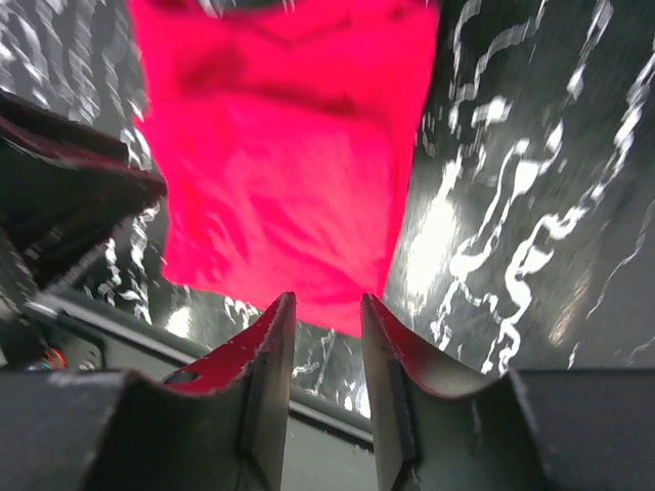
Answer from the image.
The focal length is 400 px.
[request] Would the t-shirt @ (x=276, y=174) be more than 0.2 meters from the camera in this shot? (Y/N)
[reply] Y.
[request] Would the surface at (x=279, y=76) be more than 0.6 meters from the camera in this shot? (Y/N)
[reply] N.
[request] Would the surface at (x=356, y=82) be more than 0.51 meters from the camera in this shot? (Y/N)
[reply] N.
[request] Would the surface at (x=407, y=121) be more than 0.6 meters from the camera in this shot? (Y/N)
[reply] N.
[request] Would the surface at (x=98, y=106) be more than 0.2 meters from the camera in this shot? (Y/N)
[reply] Y.
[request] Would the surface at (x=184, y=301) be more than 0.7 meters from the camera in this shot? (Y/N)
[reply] N.
